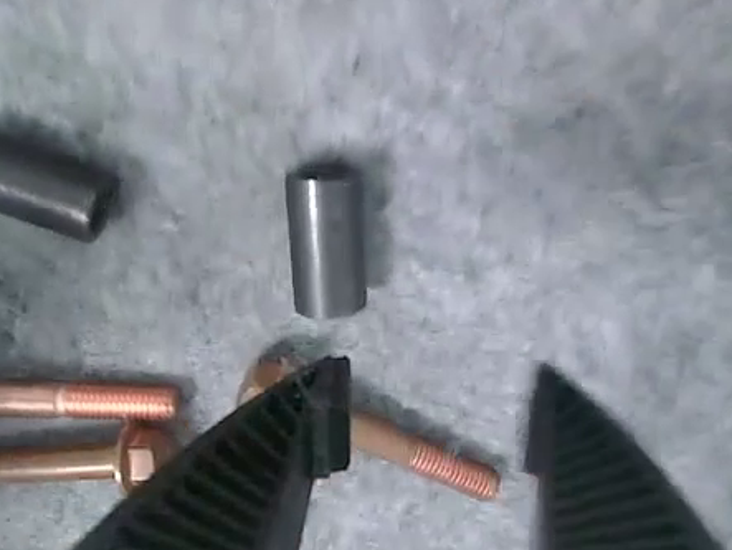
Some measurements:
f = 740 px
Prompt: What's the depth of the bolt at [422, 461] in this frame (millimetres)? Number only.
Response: 199

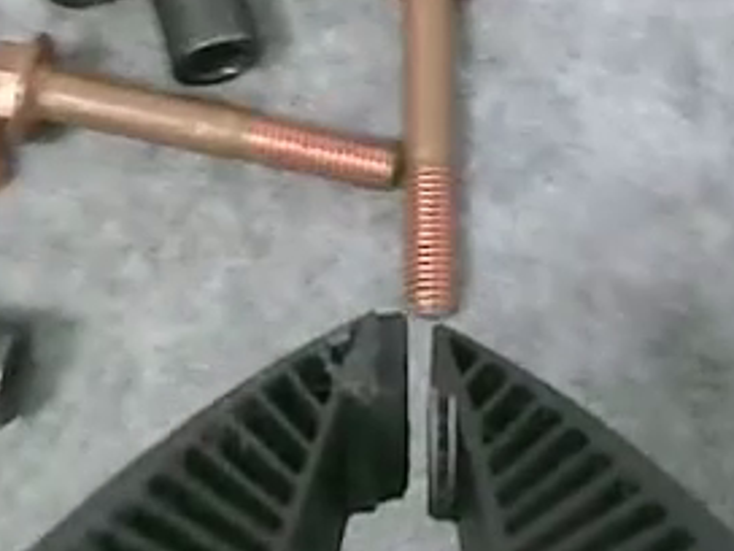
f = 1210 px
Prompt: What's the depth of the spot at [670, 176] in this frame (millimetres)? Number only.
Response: 233

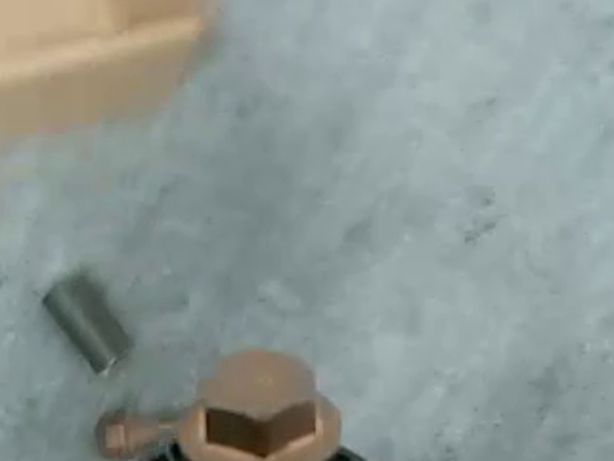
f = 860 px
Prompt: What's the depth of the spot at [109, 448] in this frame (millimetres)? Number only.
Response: 301

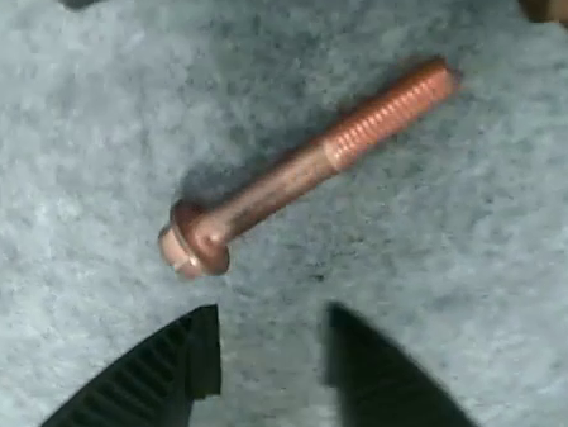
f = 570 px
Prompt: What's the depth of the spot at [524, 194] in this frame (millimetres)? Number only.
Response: 143

